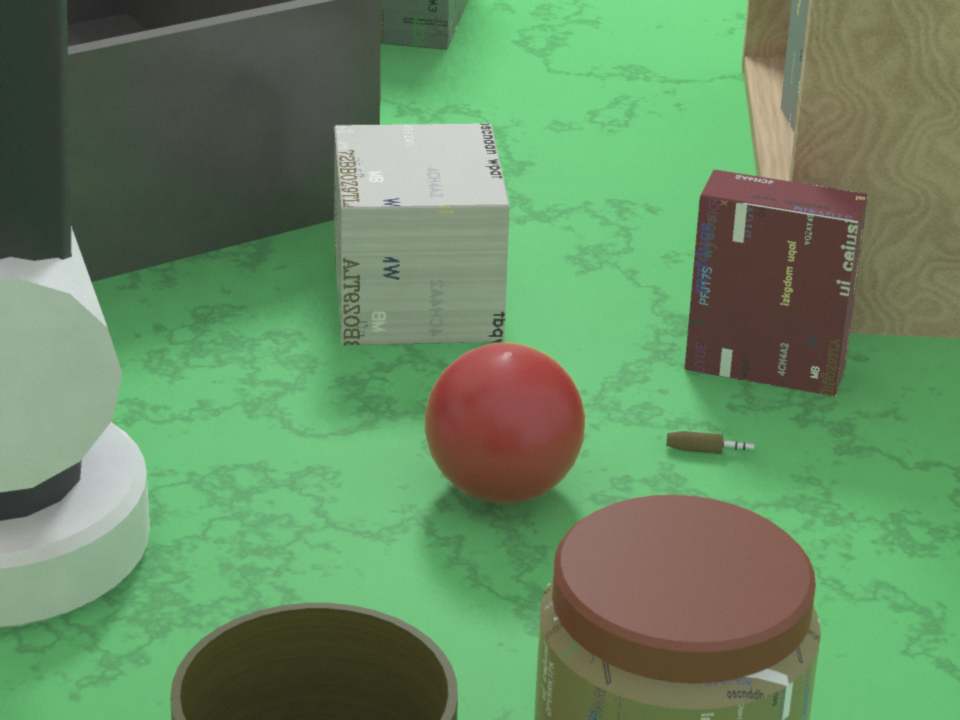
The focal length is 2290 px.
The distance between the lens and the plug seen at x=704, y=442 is 99 centimetres.
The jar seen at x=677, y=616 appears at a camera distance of 66 centimetres.
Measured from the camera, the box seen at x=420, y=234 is 104 centimetres away.
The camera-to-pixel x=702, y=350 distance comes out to 105 centimetres.
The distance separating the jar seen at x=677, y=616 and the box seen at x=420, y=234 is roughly 41 centimetres.
